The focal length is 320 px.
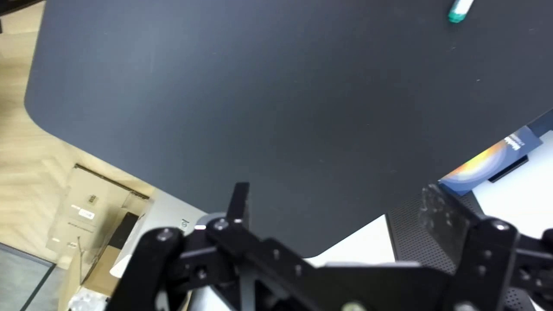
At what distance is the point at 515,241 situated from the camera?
107 millimetres

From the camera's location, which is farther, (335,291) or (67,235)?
(67,235)

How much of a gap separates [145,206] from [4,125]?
2.757 ft

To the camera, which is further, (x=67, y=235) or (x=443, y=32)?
(x=67, y=235)

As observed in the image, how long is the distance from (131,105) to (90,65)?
0.285 ft

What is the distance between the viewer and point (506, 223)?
0.374ft

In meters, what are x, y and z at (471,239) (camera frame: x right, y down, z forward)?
(0.061, 0.026, 0.099)

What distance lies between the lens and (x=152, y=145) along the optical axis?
0.62 meters

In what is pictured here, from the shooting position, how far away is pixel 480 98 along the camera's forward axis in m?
0.49

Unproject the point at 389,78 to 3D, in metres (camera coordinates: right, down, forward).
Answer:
(0.171, -0.120, 0.488)

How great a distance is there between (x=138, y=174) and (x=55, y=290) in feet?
9.94

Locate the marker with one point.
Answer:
(459, 11)

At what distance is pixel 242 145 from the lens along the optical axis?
23.58 inches

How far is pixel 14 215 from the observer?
2231mm

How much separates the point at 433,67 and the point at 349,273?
462 mm

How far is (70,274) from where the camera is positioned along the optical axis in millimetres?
1991

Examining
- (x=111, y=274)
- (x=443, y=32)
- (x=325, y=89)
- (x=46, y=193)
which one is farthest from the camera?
(x=46, y=193)

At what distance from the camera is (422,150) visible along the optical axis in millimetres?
570
